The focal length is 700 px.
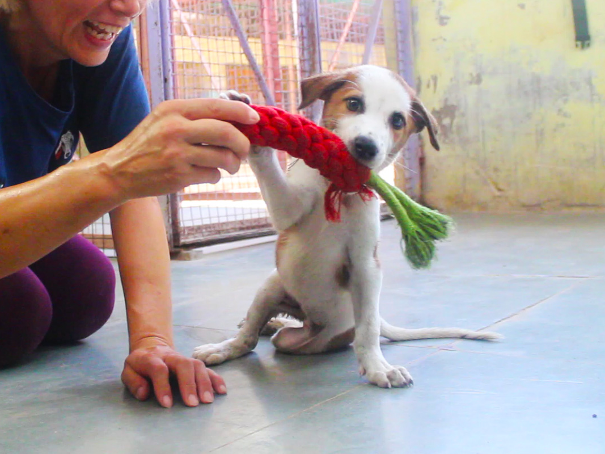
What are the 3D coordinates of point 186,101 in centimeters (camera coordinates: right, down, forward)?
(-18, -19, 107)

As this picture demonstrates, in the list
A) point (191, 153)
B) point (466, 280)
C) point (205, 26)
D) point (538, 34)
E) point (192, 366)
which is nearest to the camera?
point (191, 153)

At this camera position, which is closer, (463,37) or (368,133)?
(368,133)

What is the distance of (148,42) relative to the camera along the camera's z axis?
400 centimetres

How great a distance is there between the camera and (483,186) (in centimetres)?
587

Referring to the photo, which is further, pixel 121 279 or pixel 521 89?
pixel 521 89

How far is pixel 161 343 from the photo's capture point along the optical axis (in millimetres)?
1661

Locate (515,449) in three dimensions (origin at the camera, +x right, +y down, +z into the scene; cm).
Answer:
(38, 39, 124)

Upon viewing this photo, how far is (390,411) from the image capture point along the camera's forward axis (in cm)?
147

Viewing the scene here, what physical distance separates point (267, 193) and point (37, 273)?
2.88 ft

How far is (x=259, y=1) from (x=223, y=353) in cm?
335

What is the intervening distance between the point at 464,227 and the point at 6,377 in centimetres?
366

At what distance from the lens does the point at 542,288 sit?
108 inches

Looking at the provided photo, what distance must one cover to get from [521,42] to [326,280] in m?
4.34

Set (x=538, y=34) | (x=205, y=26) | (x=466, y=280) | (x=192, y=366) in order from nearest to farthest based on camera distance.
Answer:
(x=192, y=366), (x=466, y=280), (x=205, y=26), (x=538, y=34)

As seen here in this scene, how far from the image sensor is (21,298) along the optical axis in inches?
76.2

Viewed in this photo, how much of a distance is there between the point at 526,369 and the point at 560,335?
0.37 meters

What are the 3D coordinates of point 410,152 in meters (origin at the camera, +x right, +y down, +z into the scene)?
(0.95, -0.65, 6.14)

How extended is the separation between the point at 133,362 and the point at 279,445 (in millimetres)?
479

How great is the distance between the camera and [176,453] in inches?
49.8

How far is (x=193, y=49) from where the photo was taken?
168 inches

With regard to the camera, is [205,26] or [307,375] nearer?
[307,375]

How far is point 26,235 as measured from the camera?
112 centimetres
